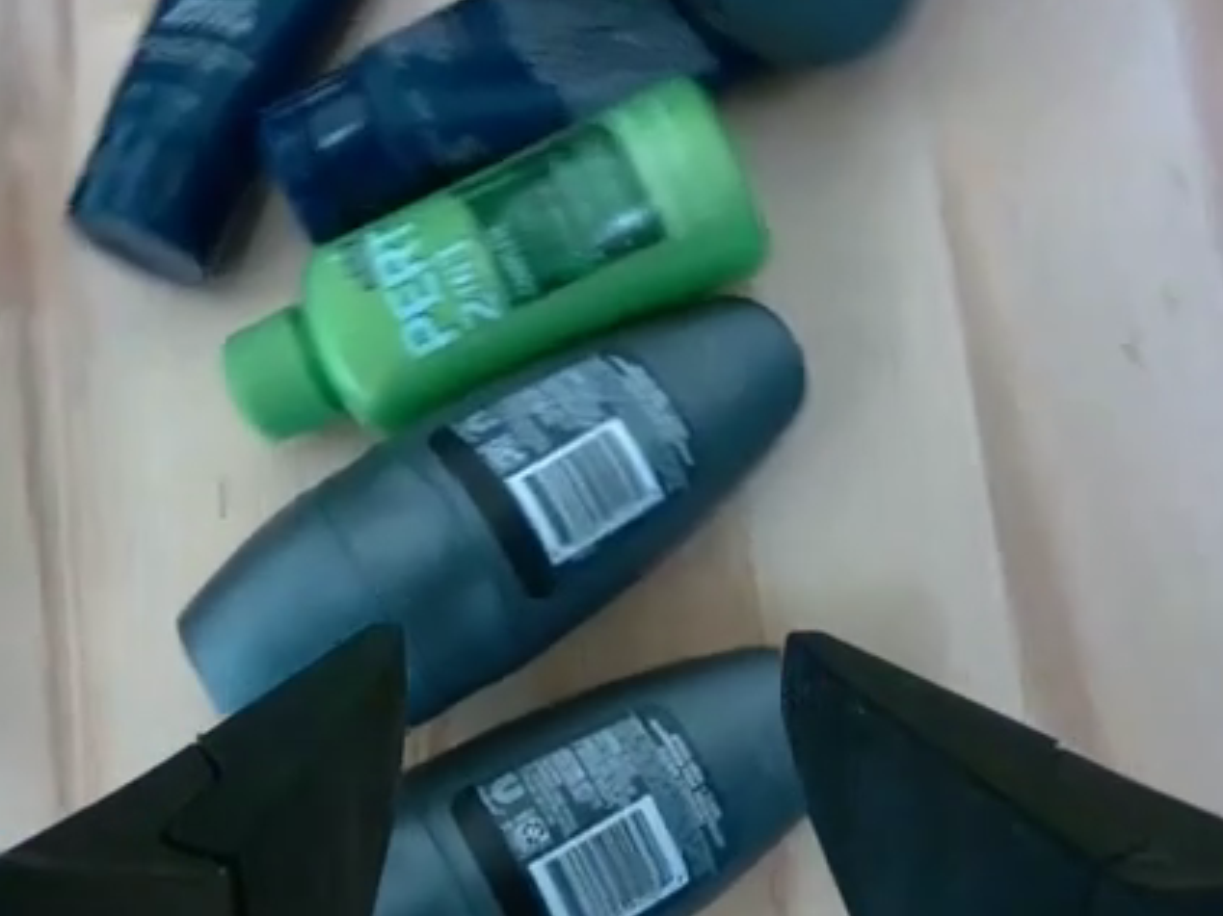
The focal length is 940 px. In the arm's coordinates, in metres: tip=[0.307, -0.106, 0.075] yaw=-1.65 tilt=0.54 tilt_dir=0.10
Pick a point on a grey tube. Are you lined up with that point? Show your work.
Grey tube: pixel (588, 839)
Where the gripper would land: (603, 670)
Error right in the image ≈ -0.003 m
Error up in the image ≈ -0.025 m
Image right, in the arm's axes = (cos(yaw), sin(yaw)) = (cos(-1.65), sin(-1.65)) = (-0.079, -0.997)
Image up, in the arm's axes = (-sin(yaw), cos(yaw)) = (0.997, -0.079)
Move = error right × image right + error up × image up = -0.003 × (-0.079, -0.997) + (-0.025) × (0.997, -0.079) = (-0.025, 0.005) m
New position = tip + move = (0.307, -0.106) + (-0.025, 0.005) = (0.282, -0.101) m
Distance to move = √((-0.025)² + 0.005²) = 0.025 m
Lined up (within 0.02 m)? 0.025 ≥ 0.02, so no
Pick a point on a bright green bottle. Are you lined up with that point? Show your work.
Bright green bottle: pixel (504, 249)
Where the gripper would land: (603, 670)
Error right in the image ≈ -0.016 m
Error up in the image ≈ 0.069 m
Image right, in the arm's axes = (cos(yaw), sin(yaw)) = (cos(-1.65), sin(-1.65)) = (-0.079, -0.997)
Image up, in the arm's axes = (-sin(yaw), cos(yaw)) = (0.997, -0.079)
Move = error right × image right + error up × image up = -0.016 × (-0.079, -0.997) + 0.069 × (0.997, -0.079) = (0.070, 0.011) m
New position = tip + move = (0.307, -0.106) + (0.070, 0.011) = (0.377, -0.095) m
Distance to move = √(0.070² + 0.011²) = 0.071 m
Lined up (within 0.02 m)? 0.071 ≥ 0.02, so no
